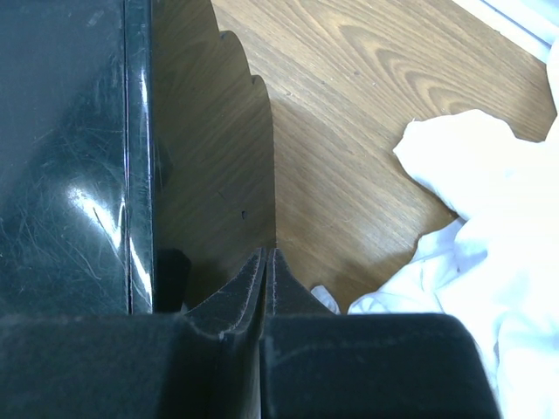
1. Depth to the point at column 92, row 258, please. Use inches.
3.9in
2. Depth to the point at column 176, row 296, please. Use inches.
4.5in
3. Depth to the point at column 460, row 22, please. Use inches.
10.2in
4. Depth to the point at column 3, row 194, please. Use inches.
4.0in
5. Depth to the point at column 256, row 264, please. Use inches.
4.8in
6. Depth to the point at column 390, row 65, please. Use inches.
10.5in
